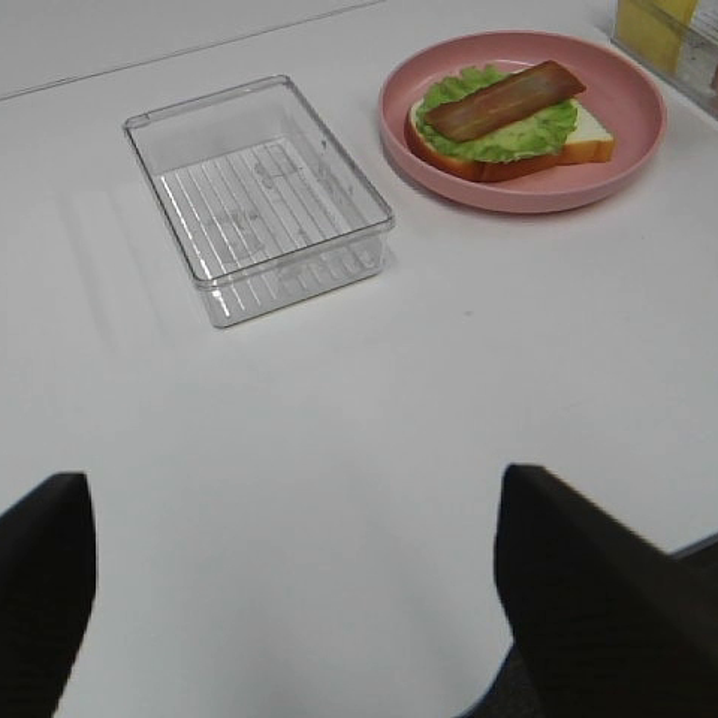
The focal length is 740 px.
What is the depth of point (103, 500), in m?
0.399
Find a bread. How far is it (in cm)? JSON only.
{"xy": [588, 142], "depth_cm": 53.6}
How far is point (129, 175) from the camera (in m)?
0.582
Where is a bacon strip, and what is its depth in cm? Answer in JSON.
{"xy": [545, 83], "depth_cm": 56.5}
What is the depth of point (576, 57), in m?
0.604
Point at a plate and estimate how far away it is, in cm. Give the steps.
Location: (621, 97)
Endpoints: (380, 122), (664, 122)
Apparent size = 664 - 380 = 284 px
Physical size: about 20.3 cm
Distance = focal length * physical size / apparent size = 740 * 20.3 / 284 = 52.9 cm
